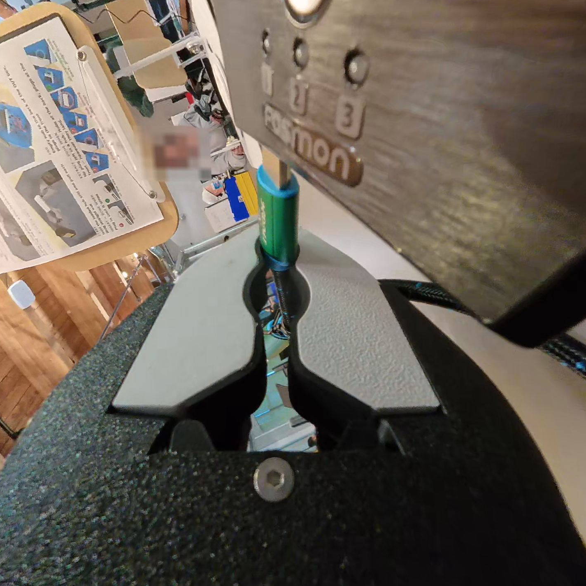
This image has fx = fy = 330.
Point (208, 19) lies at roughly 33.1 centimetres from the camera.
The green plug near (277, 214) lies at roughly 9.2 centimetres from the camera.
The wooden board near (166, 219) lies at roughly 50.1 centimetres from the camera.
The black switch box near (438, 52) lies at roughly 2.8 centimetres from the camera.
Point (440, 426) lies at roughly 6.5 centimetres from the camera.
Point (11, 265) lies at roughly 58.0 centimetres from the camera.
